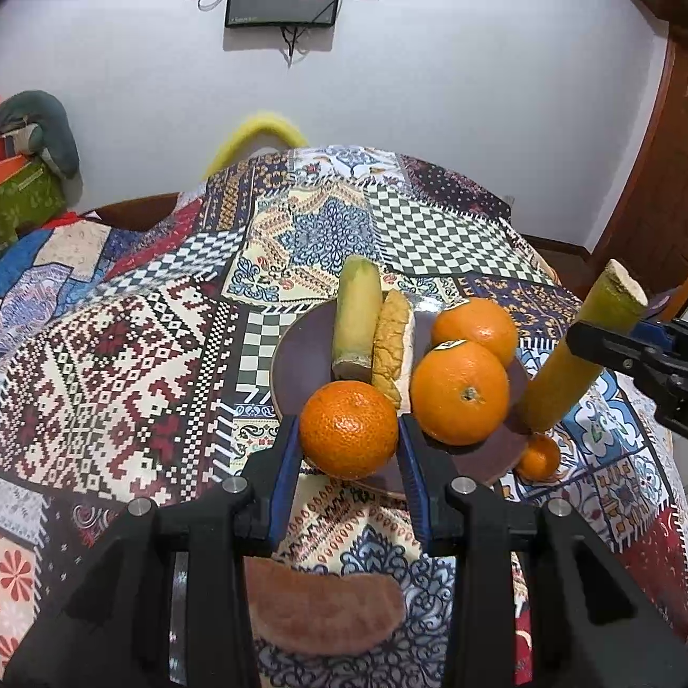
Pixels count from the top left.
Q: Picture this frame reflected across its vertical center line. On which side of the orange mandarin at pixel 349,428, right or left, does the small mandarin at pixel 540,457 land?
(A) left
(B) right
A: A
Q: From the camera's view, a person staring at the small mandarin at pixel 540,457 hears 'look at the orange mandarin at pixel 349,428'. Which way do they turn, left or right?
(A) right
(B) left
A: B
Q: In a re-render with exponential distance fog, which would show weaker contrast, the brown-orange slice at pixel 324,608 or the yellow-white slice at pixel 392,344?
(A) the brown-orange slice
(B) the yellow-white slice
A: B
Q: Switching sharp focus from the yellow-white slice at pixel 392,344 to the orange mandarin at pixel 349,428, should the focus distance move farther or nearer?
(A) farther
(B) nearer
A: B
